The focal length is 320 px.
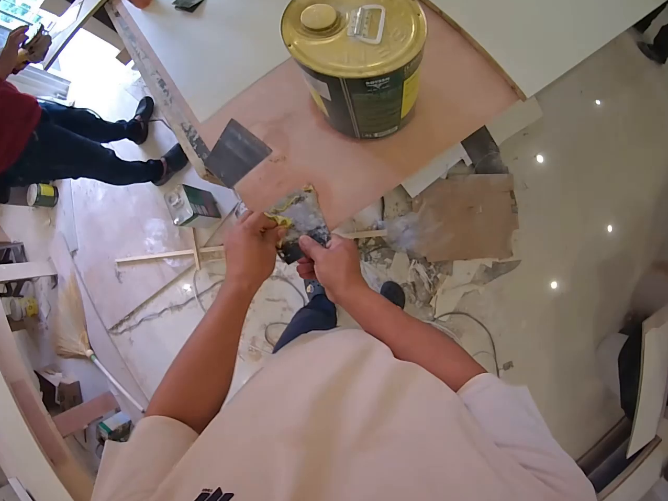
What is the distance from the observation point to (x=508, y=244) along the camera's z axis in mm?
1218

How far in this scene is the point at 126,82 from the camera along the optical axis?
59.78 inches

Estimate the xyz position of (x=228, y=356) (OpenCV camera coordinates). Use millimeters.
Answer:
(-128, 132, 371)

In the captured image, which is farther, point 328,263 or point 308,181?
point 308,181

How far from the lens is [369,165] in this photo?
1.633 ft

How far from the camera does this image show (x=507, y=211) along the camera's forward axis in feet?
3.975

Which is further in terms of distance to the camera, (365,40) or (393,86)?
(393,86)

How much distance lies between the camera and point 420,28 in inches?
11.28

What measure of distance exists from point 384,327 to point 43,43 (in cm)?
102.8

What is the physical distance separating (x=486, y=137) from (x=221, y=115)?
112.1 cm

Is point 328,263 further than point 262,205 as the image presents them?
No

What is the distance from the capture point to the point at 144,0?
0.545m

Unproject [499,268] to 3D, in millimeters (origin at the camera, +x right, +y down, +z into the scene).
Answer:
(707, 69, 1242)

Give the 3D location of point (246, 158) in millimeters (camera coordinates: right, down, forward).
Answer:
(-144, -159, 519)

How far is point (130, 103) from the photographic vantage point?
147.4cm

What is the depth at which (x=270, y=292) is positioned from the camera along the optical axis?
131.5 centimetres

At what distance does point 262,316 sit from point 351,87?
3.754 ft

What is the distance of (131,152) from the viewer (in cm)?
143.5

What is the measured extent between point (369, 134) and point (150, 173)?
3.807 ft

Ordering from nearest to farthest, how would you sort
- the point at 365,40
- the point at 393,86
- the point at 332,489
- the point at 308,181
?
the point at 332,489, the point at 365,40, the point at 393,86, the point at 308,181

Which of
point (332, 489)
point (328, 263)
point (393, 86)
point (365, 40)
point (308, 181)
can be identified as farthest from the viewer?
point (308, 181)

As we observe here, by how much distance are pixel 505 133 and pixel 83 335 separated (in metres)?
2.583

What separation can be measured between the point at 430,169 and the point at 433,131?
0.795 m
